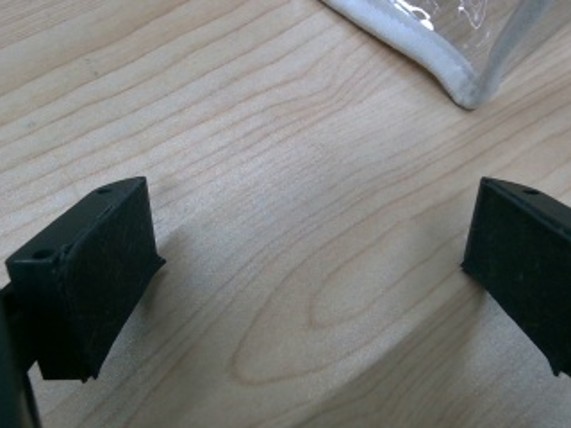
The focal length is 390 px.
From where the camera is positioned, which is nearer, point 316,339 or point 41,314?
point 41,314

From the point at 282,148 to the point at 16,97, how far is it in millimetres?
87

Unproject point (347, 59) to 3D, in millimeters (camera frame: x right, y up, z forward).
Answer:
(21, 52, 130)

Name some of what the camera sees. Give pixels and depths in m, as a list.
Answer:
- bag (454, 75): 0.125 m

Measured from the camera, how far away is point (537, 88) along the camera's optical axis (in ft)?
0.413

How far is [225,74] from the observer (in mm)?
128

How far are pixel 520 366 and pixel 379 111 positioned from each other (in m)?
0.080

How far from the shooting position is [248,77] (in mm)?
127

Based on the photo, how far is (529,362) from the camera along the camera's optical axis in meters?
0.092

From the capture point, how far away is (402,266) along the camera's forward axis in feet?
0.335

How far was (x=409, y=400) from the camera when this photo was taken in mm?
89

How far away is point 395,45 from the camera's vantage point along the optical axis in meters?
0.131

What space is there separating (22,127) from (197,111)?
0.176ft

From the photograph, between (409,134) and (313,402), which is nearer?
(313,402)

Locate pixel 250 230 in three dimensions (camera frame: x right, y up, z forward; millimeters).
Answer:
(-9, -5, 106)

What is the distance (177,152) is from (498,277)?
0.090m

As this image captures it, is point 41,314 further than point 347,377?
No

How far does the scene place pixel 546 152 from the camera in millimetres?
116
